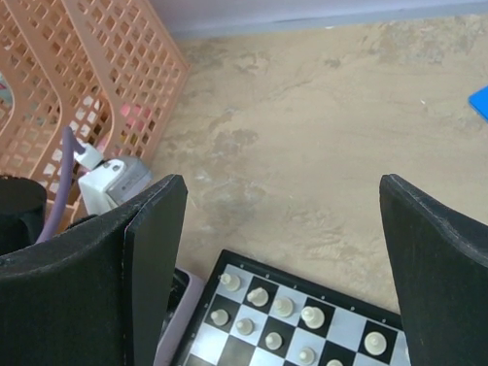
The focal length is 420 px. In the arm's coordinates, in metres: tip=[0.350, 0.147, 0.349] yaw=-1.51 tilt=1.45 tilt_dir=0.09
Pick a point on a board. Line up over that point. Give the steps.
Board: pixel (216, 346)
Where the gripper would land: (351, 322)
Offset right in the picture ≈ -0.139 m
Offset up in the picture ≈ -0.020 m
Picture right, in the arm's axes = (cos(yaw), sin(yaw)) = (cos(-1.51), sin(-1.51)) = (0.061, -0.998)
Picture up, in the arm's axes = (-sin(yaw), cos(yaw)) = (0.998, 0.061)
Move = offset right · picture right + offset up · picture up = -0.139 · (0.061, -0.998) + (-0.020) · (0.998, 0.061) = (-0.028, 0.138) m
Goal = tip + move = (0.350, 0.147) + (-0.028, 0.138) = (0.322, 0.285) m
Distance to move = √((-0.028)² + 0.138²) = 0.141 m
Lined up before moving (within 0.02 m)? 0.141 ≥ 0.02, so no
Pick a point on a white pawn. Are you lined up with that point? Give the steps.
White pawn: pixel (310, 313)
Where the gripper would land: (351, 322)
Offset right in the picture ≈ -0.036 m
Offset up in the picture ≈ 0.003 m
Picture right, in the arm's axes = (cos(yaw), sin(yaw)) = (cos(-1.51), sin(-1.51)) = (0.061, -0.998)
Picture up, in the arm's axes = (-sin(yaw), cos(yaw)) = (0.998, 0.061)
Move = offset right · picture right + offset up · picture up = -0.036 · (0.061, -0.998) + 0.003 · (0.998, 0.061) = (0.001, 0.036) m
Goal = tip + move = (0.350, 0.147) + (0.001, 0.036) = (0.351, 0.183) m
Distance to move = √(0.001² + 0.036²) = 0.036 m
Lined up (within 0.02 m)? 0.036 ≥ 0.02, so no
